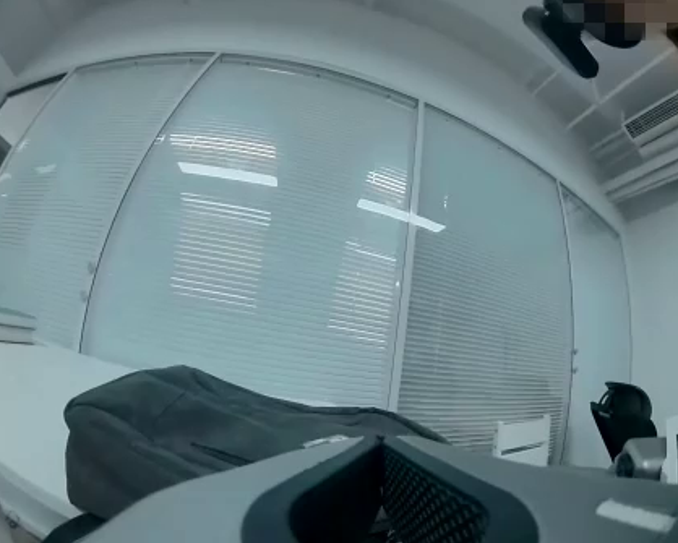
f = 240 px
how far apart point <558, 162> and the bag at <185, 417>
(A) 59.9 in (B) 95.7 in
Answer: (B)
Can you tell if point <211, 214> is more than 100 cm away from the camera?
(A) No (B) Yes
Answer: (A)
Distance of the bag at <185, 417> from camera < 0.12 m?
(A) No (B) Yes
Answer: (A)
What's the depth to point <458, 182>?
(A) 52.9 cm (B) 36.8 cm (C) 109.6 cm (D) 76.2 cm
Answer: (C)
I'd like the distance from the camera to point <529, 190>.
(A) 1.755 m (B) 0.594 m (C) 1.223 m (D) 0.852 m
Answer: (C)
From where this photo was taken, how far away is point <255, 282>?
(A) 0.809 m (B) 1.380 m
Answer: (A)
